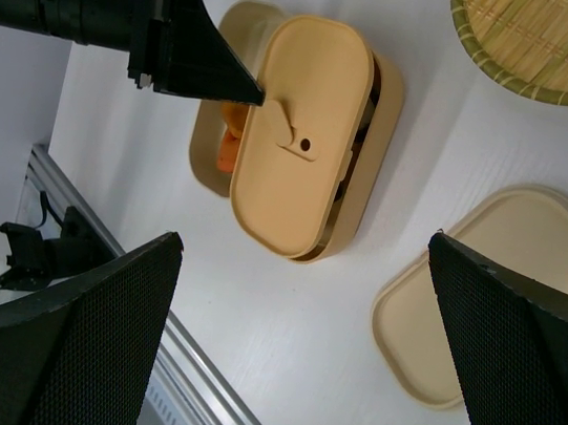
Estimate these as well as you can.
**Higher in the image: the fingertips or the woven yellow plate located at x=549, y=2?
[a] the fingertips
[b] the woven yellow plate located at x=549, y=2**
b

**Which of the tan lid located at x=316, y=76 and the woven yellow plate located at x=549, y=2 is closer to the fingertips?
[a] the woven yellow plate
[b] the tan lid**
b

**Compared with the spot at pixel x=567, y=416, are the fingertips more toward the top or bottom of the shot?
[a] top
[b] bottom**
a

